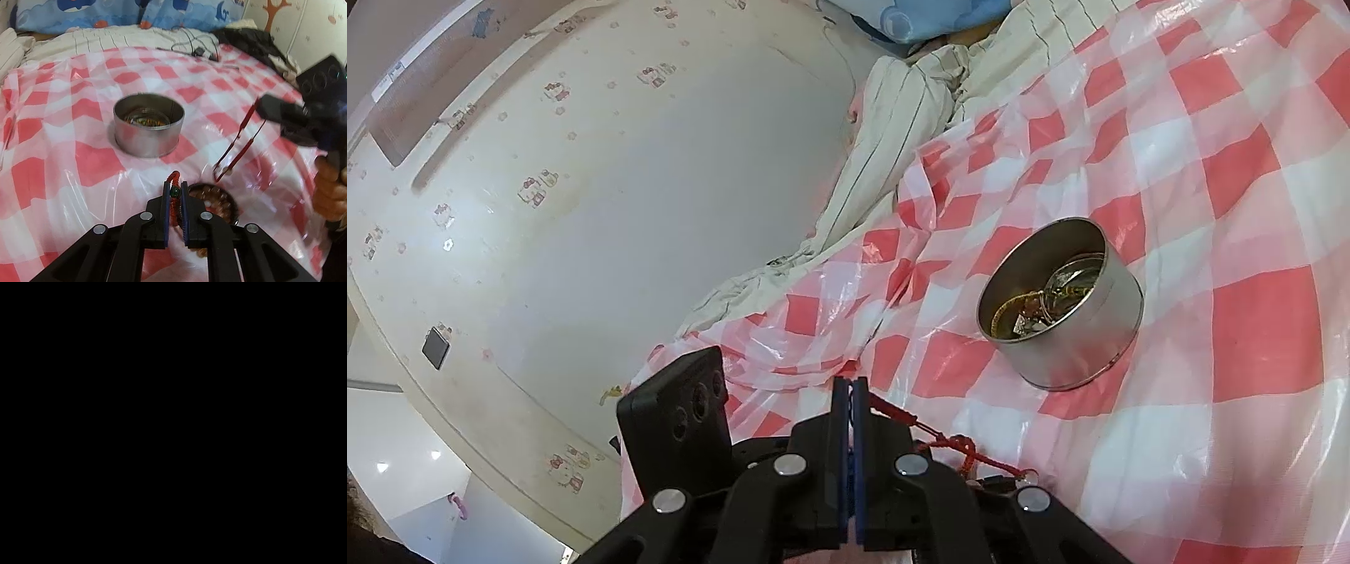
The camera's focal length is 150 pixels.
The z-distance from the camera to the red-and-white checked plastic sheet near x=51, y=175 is twelve centimetres.
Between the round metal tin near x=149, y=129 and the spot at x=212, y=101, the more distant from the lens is the spot at x=212, y=101.
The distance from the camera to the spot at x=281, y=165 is twenty-three centimetres.
